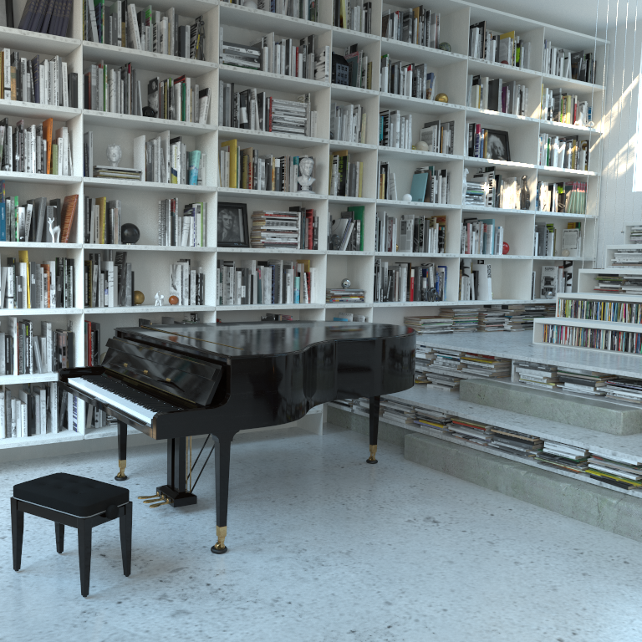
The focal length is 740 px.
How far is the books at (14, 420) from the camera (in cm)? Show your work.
Opposite edges: (14, 397), (14, 437)
Actual span ≈ 22.6 cm
Span in the image = 437 - 397 = 40 px
Distance from the camera = focal length * actual span / span in the image = 740 * 22.6 / 40 = 418.1 cm
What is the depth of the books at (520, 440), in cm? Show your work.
Opposite edges: (494, 436), (543, 441)
Actual span ≈ 27.1 cm
Span in the image = sqrt((543 - 494)^2 + (441 - 436)^2) = 49 px
Distance from the camera = focal length * actual span / span in the image = 740 * 27.1 / 49 = 409.3 cm
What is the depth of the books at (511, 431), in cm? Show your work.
Opposite edges: (491, 429), (535, 437)
Actual span ≈ 24.3 cm
Span in the image = sqrt((535 - 491)^2 + (437 - 429)^2) = 45 px
Distance from the camera = focal length * actual span / span in the image = 740 * 24.3 / 45 = 399.6 cm
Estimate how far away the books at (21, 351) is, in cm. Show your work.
Opposite edges: (21, 321), (21, 374)
Actual span ≈ 30.6 cm
Span in the image = 374 - 321 = 53 px
Distance from the camera = focal length * actual span / span in the image = 740 * 30.6 / 53 = 427.2 cm
